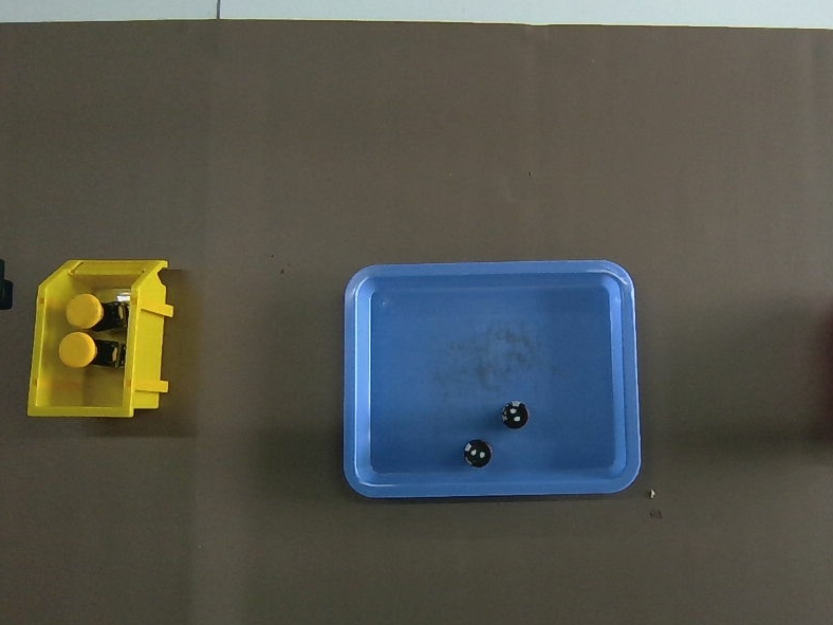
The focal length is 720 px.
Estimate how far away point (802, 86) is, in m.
0.889
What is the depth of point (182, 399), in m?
0.843
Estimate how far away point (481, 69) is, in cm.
88.9
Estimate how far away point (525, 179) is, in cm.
87.8
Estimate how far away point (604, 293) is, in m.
0.855
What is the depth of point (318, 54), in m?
0.889
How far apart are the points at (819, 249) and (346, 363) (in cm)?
57.8
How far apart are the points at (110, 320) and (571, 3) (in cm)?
66.4
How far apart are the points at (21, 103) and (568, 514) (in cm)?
82.9
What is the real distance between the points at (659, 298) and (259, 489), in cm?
51.8
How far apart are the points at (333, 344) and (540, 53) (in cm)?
43.5
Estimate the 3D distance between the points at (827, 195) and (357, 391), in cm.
60.6
